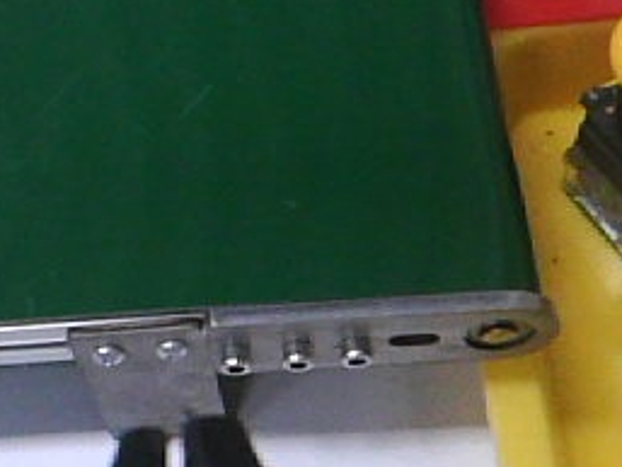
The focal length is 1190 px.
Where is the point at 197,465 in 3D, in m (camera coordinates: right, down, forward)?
(-0.010, 0.020, 0.102)

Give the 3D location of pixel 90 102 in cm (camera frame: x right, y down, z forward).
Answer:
(-5.8, -3.4, 30.9)

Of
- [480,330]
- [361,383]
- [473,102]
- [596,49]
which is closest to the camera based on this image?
[480,330]

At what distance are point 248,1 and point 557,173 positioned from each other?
4.53 inches

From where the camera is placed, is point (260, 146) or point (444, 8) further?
point (444, 8)

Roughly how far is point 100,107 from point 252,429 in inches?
4.04

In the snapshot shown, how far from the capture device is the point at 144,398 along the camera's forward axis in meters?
0.311

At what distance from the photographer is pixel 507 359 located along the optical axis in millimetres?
320

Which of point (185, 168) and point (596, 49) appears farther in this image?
point (596, 49)

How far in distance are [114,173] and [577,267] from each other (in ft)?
0.470

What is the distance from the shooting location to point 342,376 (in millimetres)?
349

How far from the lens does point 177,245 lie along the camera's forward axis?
0.288m

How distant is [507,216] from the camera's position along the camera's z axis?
0.292 m

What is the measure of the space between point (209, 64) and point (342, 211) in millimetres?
57

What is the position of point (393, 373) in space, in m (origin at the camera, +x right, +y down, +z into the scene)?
(0.023, 0.040, 0.349)

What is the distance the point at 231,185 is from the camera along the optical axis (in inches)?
11.67

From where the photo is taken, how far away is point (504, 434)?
0.312 m

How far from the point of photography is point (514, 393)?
1.039 feet

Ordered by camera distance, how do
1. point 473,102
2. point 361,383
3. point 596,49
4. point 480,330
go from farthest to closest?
point 596,49 > point 361,383 > point 473,102 > point 480,330

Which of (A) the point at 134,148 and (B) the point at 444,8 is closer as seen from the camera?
(A) the point at 134,148

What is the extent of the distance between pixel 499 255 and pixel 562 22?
0.364 feet

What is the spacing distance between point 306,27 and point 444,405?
11.3 centimetres

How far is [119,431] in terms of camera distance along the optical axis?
0.333 m
